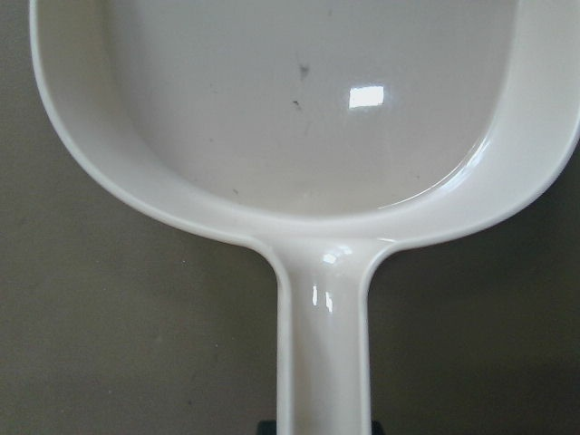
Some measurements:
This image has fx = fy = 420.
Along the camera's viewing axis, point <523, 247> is 9.3 inches out.
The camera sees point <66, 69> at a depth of 6.8 inches.
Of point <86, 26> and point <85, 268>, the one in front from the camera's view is point <86, 26>.
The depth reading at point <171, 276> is 8.8 inches.
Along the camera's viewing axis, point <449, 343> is 9.4 inches out.
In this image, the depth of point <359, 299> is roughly 5.4 inches.
